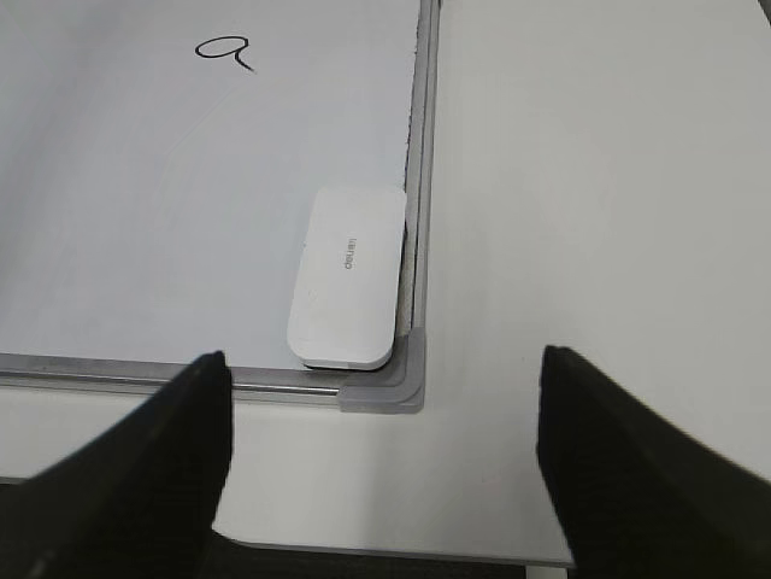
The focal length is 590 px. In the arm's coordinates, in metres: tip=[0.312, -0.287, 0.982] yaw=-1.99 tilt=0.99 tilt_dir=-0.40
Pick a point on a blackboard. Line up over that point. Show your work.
Blackboard: pixel (417, 181)
Where the gripper would land: (389, 545)
Gap right in the picture ≈ 0.024 m
Gap up in the picture ≈ 0.241 m
Picture right, in the arm's axes = (cos(yaw), sin(yaw)) = (cos(-1.99), sin(-1.99)) = (-0.407, -0.913)
Picture up, in the arm's axes = (-sin(yaw), cos(yaw)) = (0.913, -0.407)
Move = gap right * picture right + gap up * picture up = 0.024 * (-0.407, -0.913) + 0.241 * (0.913, -0.407) = (0.210, -0.120) m
New position = tip + move = (0.312, -0.287) + (0.210, -0.120) = (0.522, -0.407) m
Length of the move = sqrt(0.210^2 + (-0.120)^2) = 0.242 m
Already lined up (within 0.02 m)? 0.242 >= 0.02, so no
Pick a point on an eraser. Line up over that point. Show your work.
Eraser: pixel (346, 275)
Where the gripper would land: (389, 545)
Gap right in the picture ≈ -0.024 m
Gap up in the picture ≈ 0.148 m
Picture right, in the arm's axes = (cos(yaw), sin(yaw)) = (cos(-1.99), sin(-1.99)) = (-0.407, -0.913)
Picture up, in the arm's axes = (-sin(yaw), cos(yaw)) = (0.913, -0.407)
Move = gap right * picture right + gap up * picture up = -0.024 * (-0.407, -0.913) + 0.148 * (0.913, -0.407) = (0.145, -0.038) m
New position = tip + move = (0.312, -0.287) + (0.145, -0.038) = (0.457, -0.325) m
Length of the move = sqrt(0.145^2 + (-0.038)^2) = 0.150 m
Already lined up (within 0.02 m)? 0.150 >= 0.02, so no
